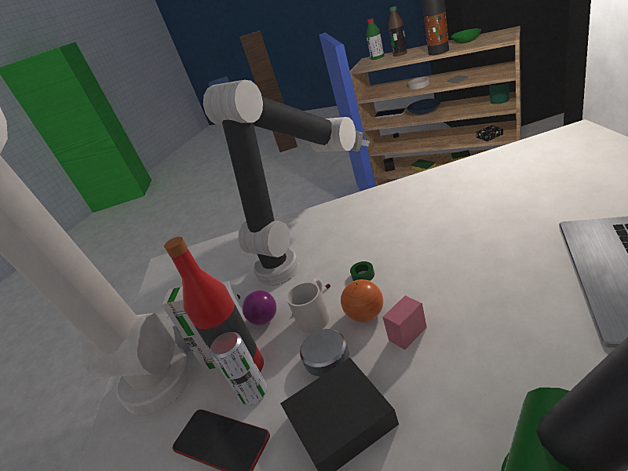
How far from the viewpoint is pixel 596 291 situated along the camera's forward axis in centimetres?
69.8

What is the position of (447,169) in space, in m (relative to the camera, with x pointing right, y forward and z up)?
(0.382, 1.194, 0.190)

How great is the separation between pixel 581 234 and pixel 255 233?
66.3cm

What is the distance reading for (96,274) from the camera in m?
0.661

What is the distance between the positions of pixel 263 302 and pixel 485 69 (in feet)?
5.394

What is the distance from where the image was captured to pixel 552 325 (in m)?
0.683

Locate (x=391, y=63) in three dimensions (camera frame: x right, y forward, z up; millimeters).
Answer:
(349, 1880, 775)

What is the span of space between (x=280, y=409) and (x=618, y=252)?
0.663 metres

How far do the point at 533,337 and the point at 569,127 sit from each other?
797mm

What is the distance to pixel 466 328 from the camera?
0.725 meters

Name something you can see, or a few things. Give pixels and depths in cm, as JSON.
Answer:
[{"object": "phone", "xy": [221, 442], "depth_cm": 66.7}, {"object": "can", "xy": [239, 367], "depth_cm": 66.7}, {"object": "mug", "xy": [311, 311], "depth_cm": 78.9}]

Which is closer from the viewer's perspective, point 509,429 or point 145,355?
point 509,429

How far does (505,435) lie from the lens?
564mm

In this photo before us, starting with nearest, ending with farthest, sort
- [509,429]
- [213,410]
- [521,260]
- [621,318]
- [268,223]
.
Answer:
[509,429] → [621,318] → [213,410] → [521,260] → [268,223]

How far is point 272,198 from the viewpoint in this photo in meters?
2.763

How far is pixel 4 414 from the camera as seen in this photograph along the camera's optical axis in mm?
1789

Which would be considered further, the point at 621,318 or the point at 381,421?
the point at 621,318

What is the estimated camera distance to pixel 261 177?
0.887 meters
